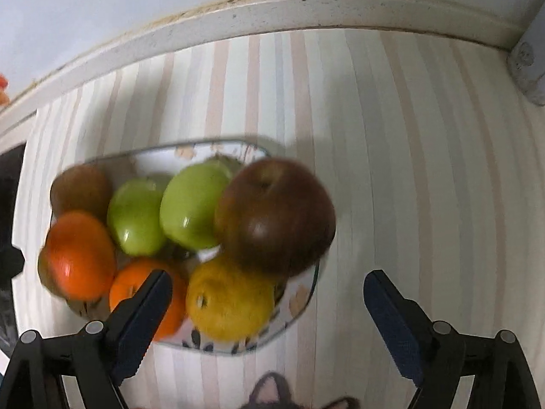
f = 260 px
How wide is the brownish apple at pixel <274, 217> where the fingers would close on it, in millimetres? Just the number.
60
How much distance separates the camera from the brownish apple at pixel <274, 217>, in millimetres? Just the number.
118
